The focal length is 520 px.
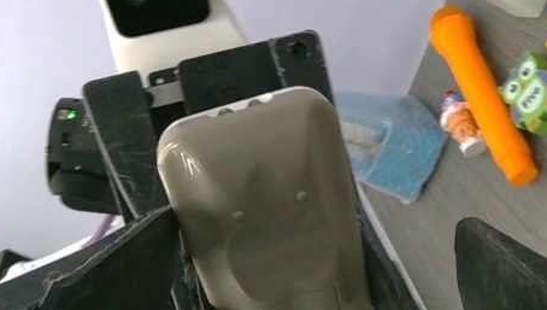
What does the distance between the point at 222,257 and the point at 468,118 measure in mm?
423

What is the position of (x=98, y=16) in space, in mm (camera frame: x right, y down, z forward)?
(-213, -170, 665)

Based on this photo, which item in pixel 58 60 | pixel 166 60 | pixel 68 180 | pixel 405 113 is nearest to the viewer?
pixel 166 60

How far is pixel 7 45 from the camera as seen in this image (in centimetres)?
66.8

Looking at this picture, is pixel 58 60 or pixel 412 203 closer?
pixel 412 203

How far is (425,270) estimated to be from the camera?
1.898 feet

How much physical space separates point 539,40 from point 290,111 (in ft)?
1.36

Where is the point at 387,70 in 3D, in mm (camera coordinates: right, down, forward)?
(168, -124, 755)

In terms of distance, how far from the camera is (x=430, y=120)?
591mm

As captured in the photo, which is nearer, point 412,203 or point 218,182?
point 218,182

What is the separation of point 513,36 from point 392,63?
262 millimetres

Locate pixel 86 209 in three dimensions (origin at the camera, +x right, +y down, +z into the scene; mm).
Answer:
(-110, 32, 321)

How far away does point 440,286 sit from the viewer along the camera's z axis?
547 millimetres

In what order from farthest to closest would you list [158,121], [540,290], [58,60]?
[58,60]
[158,121]
[540,290]

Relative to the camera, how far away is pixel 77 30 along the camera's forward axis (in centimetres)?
67.0

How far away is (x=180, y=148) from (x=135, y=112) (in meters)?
0.08

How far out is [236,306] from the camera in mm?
151

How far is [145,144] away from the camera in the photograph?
20.1 cm

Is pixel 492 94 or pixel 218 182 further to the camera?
pixel 492 94

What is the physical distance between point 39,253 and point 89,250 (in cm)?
78.5

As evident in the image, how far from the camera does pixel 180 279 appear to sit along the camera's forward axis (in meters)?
0.17

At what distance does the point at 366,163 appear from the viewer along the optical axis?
23.26 inches

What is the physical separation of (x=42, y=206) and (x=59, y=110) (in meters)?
0.55
